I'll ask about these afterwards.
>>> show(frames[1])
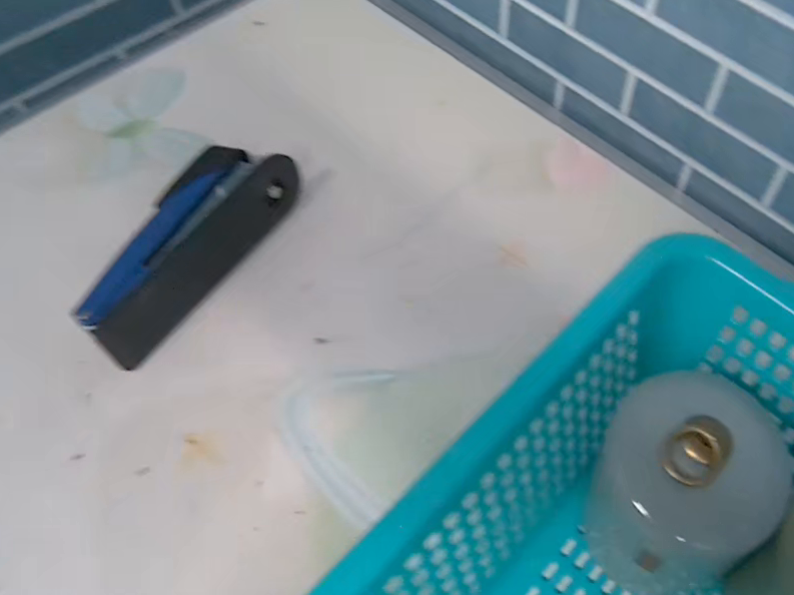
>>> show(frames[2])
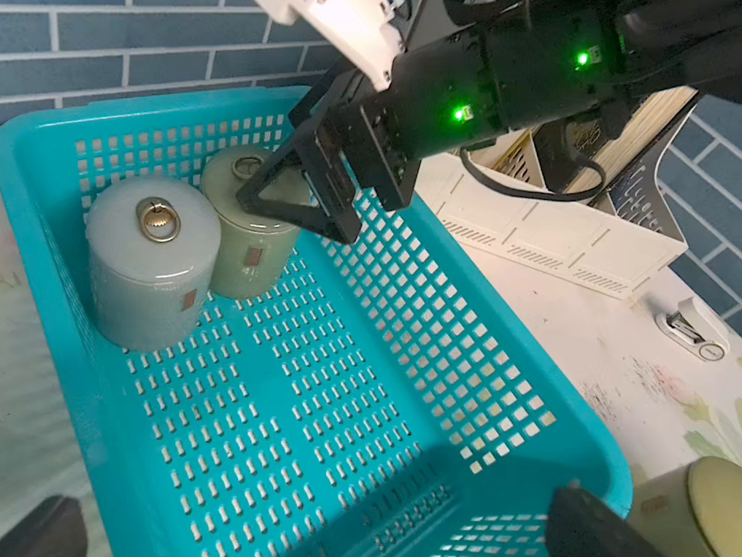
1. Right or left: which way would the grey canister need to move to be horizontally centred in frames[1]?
left
